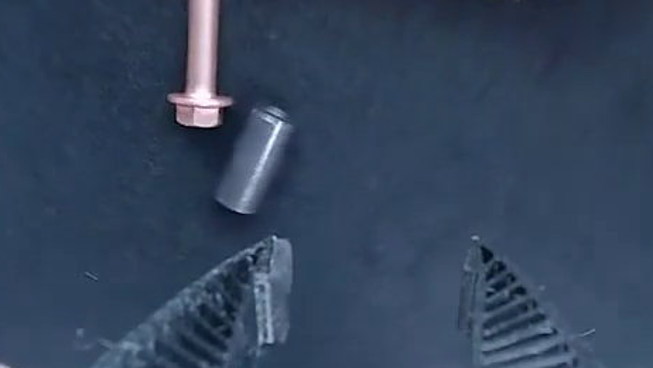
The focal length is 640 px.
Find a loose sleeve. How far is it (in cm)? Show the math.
Location: (253, 159)
Edge pixels: (234, 211), (276, 107)
Apparent size = √((276 - 234)² + (211 - 107)²) = 112 px
Real size ≈ 3.9 cm
Distance = focal length × real size / apparent size = 640 × 3.9 / 112 = 22.3 cm
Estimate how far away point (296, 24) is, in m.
0.221
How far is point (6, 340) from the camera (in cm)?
26.3
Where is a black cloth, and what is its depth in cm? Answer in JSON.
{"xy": [465, 87], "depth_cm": 22.2}
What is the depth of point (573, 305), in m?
0.236
